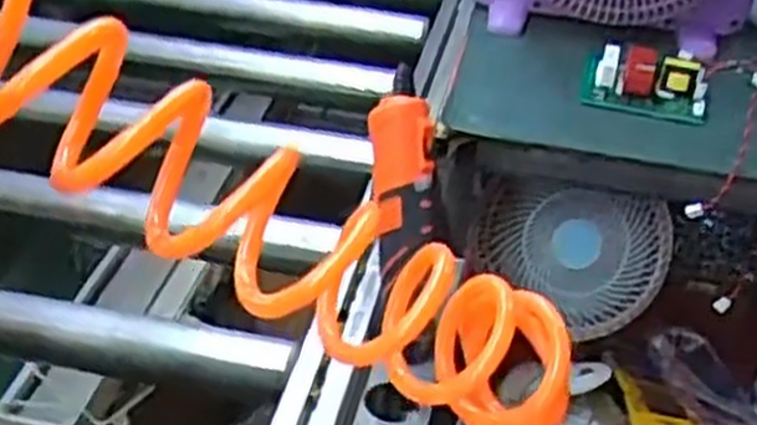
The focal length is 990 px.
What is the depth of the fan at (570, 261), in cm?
101.5
